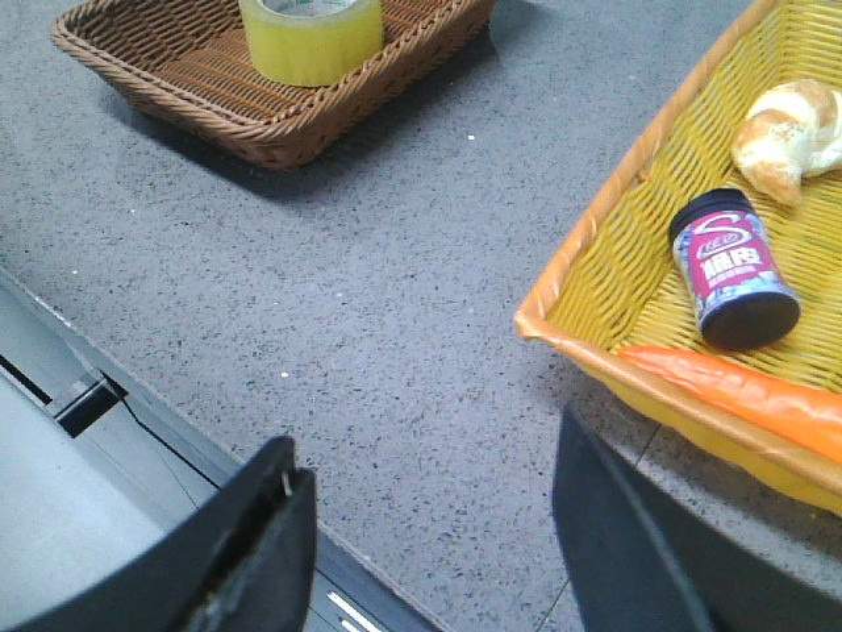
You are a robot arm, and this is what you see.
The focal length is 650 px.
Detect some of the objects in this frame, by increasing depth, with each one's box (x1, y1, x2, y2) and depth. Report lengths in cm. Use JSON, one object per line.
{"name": "orange carrot", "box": [620, 345, 842, 462], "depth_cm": 28.6}
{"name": "purple jar", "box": [670, 188, 800, 350], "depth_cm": 33.9}
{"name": "yellow basket", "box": [514, 0, 842, 515], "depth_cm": 34.6}
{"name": "croissant", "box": [731, 79, 842, 205], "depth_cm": 40.1}
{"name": "yellow tape roll", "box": [239, 0, 384, 87], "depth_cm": 48.8}
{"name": "brown wicker basket", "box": [51, 0, 495, 171], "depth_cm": 54.8}

